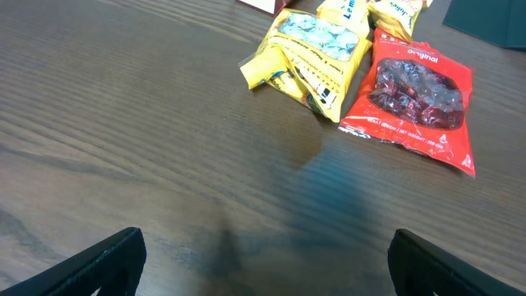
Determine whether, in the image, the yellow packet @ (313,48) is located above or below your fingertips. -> The yellow packet @ (313,48) appears above the fingertips in the image.
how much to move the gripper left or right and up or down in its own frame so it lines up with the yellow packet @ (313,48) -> The sideways and vertical offset from the gripper's axis to the yellow packet @ (313,48) is 4.3 centimeters right and 4.8 centimeters up.
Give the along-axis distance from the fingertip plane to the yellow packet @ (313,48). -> I'd say 17.9 centimeters.
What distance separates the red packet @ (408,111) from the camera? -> The camera is 22.8 centimeters from the red packet @ (408,111).
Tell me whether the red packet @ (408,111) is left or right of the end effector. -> Confirmed: right.
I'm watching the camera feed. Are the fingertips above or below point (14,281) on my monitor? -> The fingertips appear above point (14,281) in the image.
